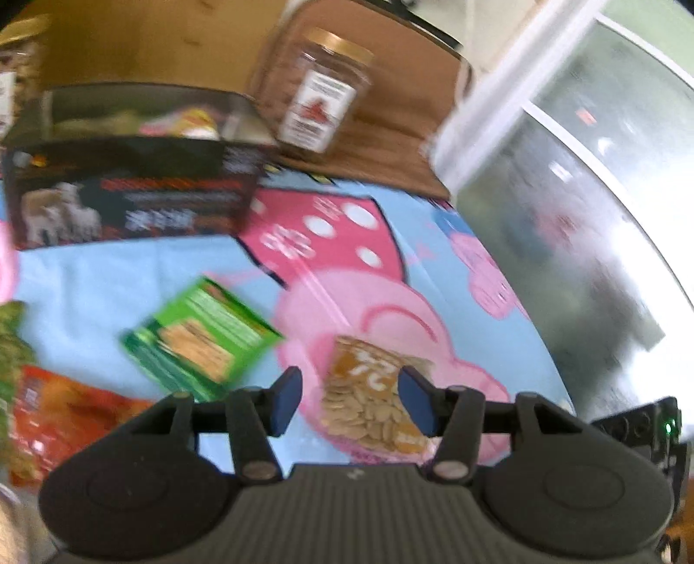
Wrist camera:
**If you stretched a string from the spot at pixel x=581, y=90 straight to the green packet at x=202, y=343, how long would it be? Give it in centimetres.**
65.7

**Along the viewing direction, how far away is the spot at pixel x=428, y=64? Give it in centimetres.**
42.4

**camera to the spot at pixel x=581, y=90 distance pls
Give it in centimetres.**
37.4

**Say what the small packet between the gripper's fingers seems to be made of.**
It seems to be made of clear plastic with some printing on it.

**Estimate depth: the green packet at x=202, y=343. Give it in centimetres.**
15.8

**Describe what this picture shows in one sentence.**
A black gripper is held over a table with a colourful cartoon-print covering, on which there are several small food packets, a dark box with sheep pictured on it, and jars with gold-coloured lids.

